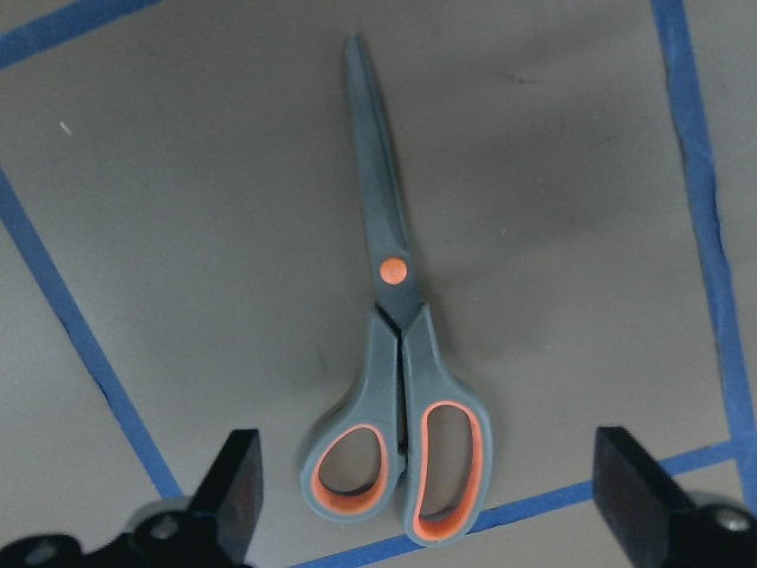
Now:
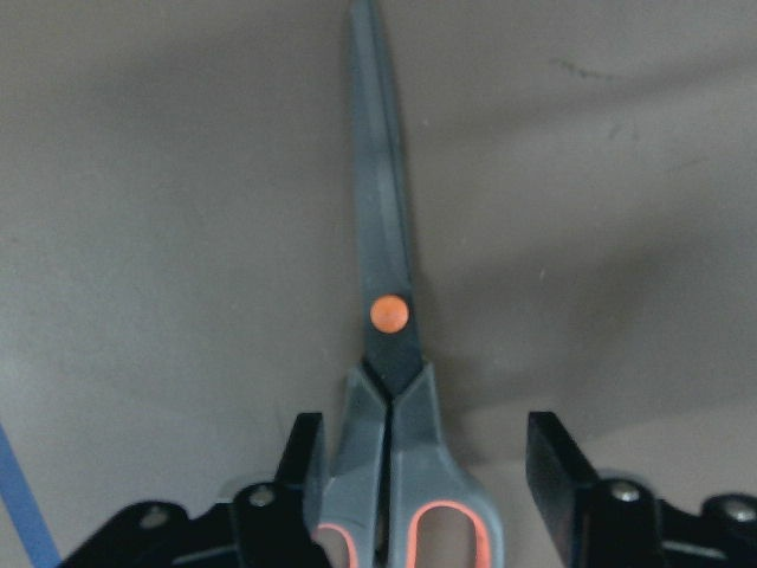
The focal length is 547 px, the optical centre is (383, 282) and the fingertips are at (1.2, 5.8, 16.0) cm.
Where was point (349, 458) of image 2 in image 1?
[373, 376]
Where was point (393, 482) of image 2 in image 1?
[406, 391]
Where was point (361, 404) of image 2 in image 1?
[378, 337]
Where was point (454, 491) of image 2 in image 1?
[451, 394]
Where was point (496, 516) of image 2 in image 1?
[483, 409]
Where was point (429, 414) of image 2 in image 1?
[428, 341]
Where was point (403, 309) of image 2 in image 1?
[403, 267]
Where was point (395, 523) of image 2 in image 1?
[411, 420]
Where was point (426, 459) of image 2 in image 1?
[429, 373]
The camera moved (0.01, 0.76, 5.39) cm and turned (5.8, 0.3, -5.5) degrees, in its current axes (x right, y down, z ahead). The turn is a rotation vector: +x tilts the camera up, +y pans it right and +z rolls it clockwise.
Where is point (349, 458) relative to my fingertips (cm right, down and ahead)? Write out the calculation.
Same point in image 1: (373, 376)
Lens distortion: small
Corrected for the turn = (373, 376) rotated by (-5.8, -0.3, 5.5) degrees = (358, 433)
Shift in y = 433 - 458 = -25 px
Pixels from centre = 433 - 282 = 151 px
Depth = (focal length * move down - pixels from centre * move ahead) / shift = (547 * 0.76 - 151 * 5.39) / (-25) = (415.72 - 813.89) / (-25) = -398.17 / (-25) = 15.9 cm
Right of the camera = (x - centre x) * depth / focal length = (349 - 383) * 15.9 / 547 = -1.0 cm
Down from the camera = (y - centre y) * depth / focal length = (458 - 282) * 15.9 / 547 = 5.1 cm
From the fingertips = (right, down, depth) - fingertips = (-1.0, 5.1, 15.9) - (1.2, 5.8, 16.0) = (-2.2, -0.7, -0.1) cm
Would closing now pinch that exact spot? maybe
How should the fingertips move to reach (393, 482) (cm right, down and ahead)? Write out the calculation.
Same point in image 1: (406, 391)
Lens distortion: small
Corrected for the turn = (406, 391) rotated by (-5.8, -0.3, 5.5) degrees = (390, 451)
Shift in y = 451 - 482 = -31 px
Pixels from centre = 451 - 282 = 169 px
Depth = (focal length * move down - pixels from centre * move ahead) / shift = (547 * 0.76 - 169 * 5.39) / (-31) = (415.72 - 910.91) / (-31) = -495.19 / (-31) = 16.0 cm
Right of the camera = (x - centre x) * depth / focal length = (393 - 383) * 16.0 / 547 = 0.3 cm
Down from the camera = (y - centre y) * depth / focal length = (482 - 282) * 16.0 / 547 = 5.9 cm
From the fingertips = (right, down, depth) - fingertips = (0.3, 5.9, 16.0) - (1.2, 5.8, 16.0) = (-0.9, 0.1, 0.0) cm
Would closing now pinch that exact spot? yes
